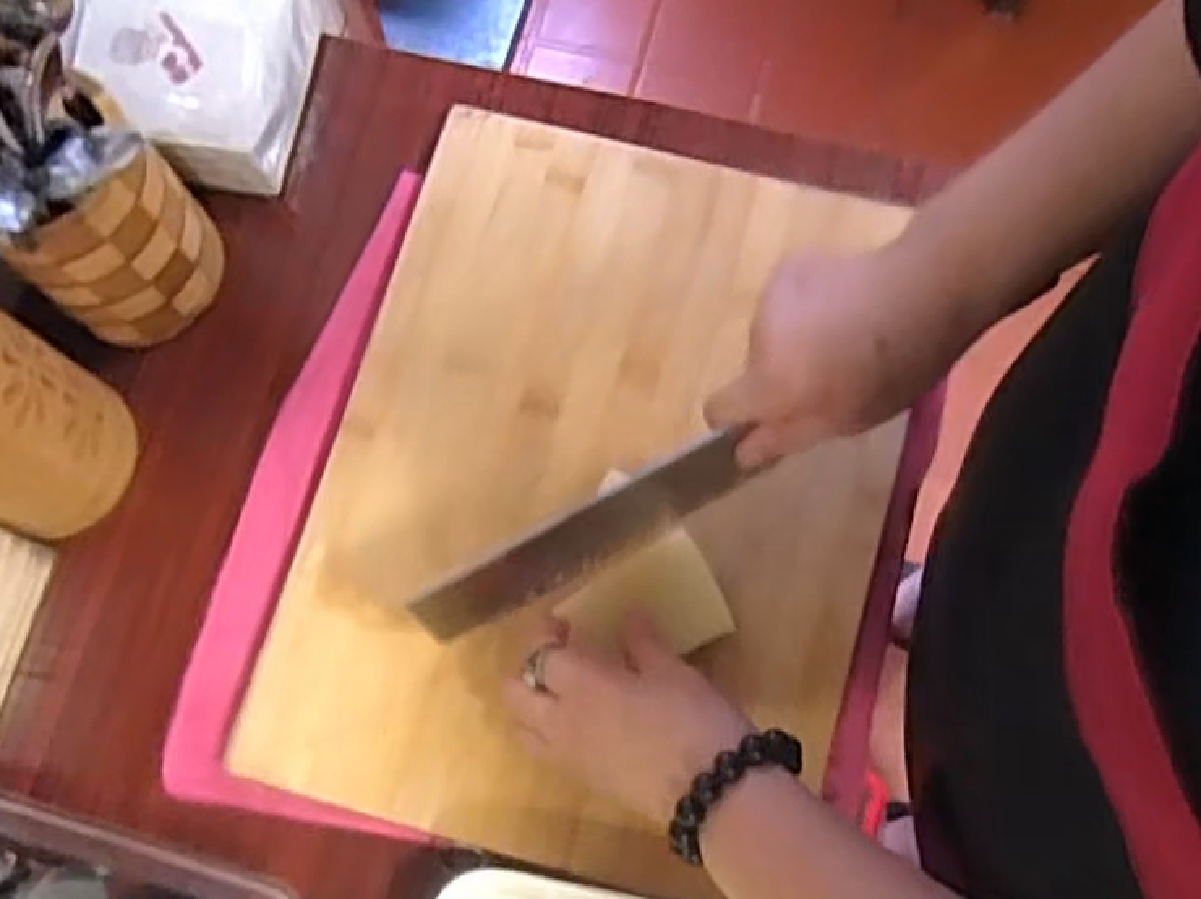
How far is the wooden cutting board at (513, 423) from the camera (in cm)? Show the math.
Edges: (692, 157), (518, 862)
Real size ≈ 37.2 cm
Size in pixels = √((692 − 518)² + (862 − 157)²) = 726 px
Focal length ≈ 1130 px
Depth = focal length × real size ÷ size in pixels = 1130 × 37.2 ÷ 726 = 57.9 cm
